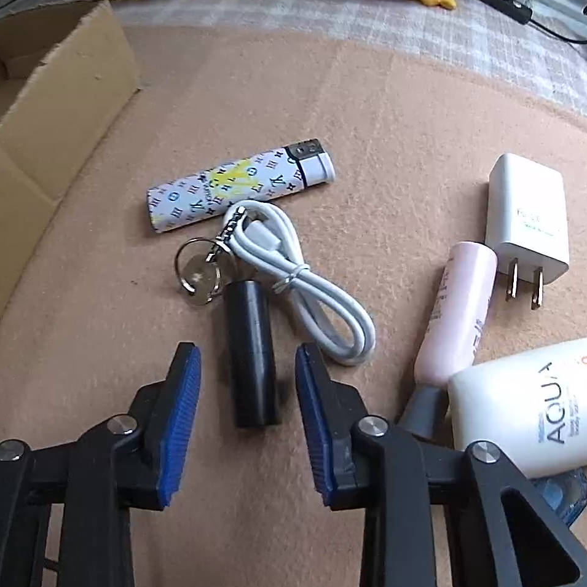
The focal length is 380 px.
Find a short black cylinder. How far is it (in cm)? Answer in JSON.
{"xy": [246, 304], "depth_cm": 13.2}
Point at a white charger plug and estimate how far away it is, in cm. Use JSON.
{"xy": [526, 201], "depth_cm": 12.0}
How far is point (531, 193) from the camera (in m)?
0.12
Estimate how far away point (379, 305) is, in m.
0.14
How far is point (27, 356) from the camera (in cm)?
15.2
